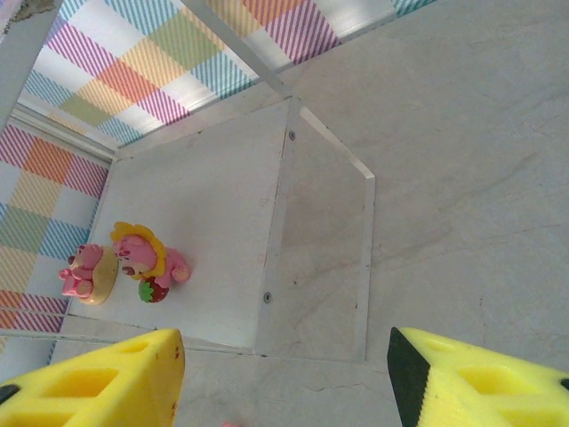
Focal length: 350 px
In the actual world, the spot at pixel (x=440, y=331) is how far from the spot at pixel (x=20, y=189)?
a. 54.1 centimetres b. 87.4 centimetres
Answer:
b.
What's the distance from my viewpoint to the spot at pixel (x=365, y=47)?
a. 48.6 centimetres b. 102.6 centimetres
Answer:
a.
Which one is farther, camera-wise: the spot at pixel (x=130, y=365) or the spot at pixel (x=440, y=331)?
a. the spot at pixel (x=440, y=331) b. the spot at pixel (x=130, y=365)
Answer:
a.
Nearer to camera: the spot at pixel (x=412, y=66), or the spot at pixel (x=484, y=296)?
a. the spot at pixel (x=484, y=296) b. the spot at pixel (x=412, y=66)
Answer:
a.
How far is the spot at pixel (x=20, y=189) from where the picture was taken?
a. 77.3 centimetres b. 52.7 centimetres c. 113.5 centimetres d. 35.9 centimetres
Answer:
a.
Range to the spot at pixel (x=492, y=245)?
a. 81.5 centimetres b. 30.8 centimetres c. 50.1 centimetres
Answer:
b.
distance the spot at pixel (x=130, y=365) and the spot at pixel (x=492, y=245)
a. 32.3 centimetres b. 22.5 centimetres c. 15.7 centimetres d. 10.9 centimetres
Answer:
a.
